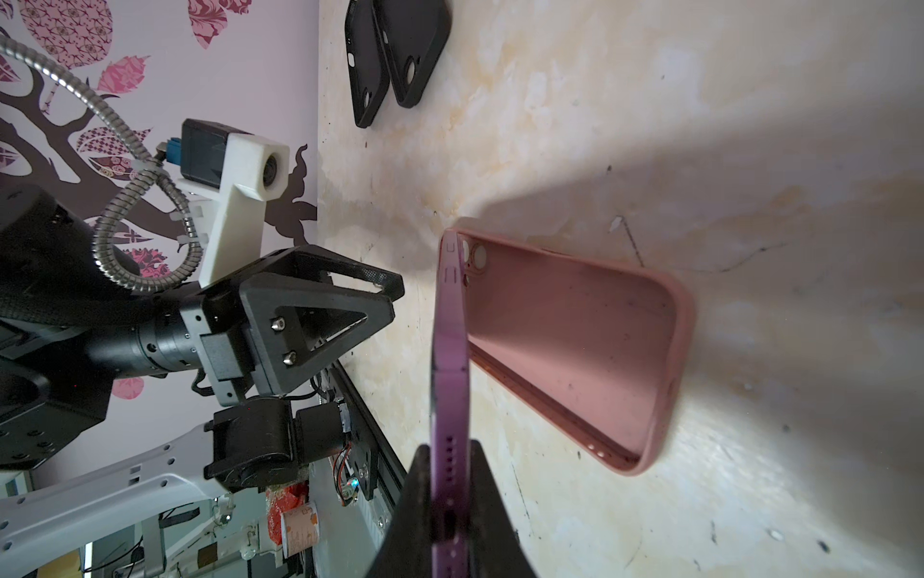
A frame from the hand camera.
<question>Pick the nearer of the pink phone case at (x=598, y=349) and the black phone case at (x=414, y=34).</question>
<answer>Closer: the pink phone case</answer>
